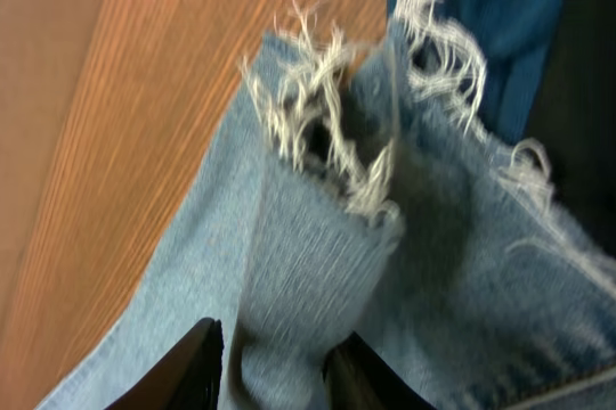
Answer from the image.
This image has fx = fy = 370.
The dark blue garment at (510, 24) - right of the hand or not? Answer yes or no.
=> Yes
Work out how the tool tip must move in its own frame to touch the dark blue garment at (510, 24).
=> 2.4 inches right, 2.9 inches up, 1.3 inches forward
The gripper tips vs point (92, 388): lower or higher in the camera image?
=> Higher
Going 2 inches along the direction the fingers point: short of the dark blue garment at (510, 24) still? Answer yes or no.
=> No
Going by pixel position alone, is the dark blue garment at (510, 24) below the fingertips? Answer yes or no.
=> No
